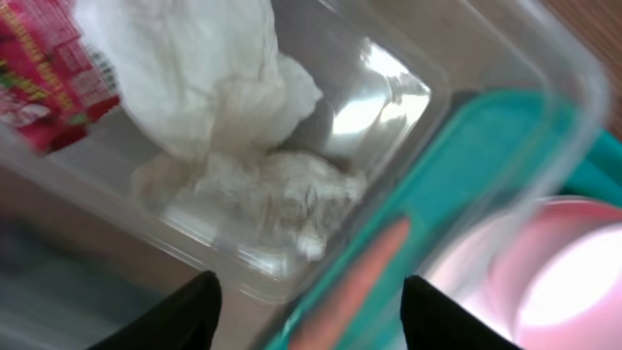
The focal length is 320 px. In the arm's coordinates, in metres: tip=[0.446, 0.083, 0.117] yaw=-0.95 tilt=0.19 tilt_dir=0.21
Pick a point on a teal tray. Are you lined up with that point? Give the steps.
Teal tray: at (510, 120)
Spot straight below the gripper: (297, 184)
Offset right in the picture ≈ 0.137 m
Offset up in the picture ≈ 0.039 m
Picture right, in the arm's axes = (cos(yaw), sin(yaw)) = (cos(-0.95), sin(-0.95)) = (0.582, -0.813)
Picture up, in the arm's axes = (-sin(yaw), cos(yaw)) = (0.813, 0.582)
Move = offset right × picture right + offset up × picture up = 0.137 × (0.582, -0.813) + 0.039 × (0.813, 0.582) = (0.111, -0.089) m
Target = tip + move = (0.446, 0.083) + (0.111, -0.089) = (0.557, -0.006) m
Distance to move = √(0.111² + (-0.089)²) = 0.142 m
Lined up (within 0.02 m)? 0.142 ≥ 0.02, so no
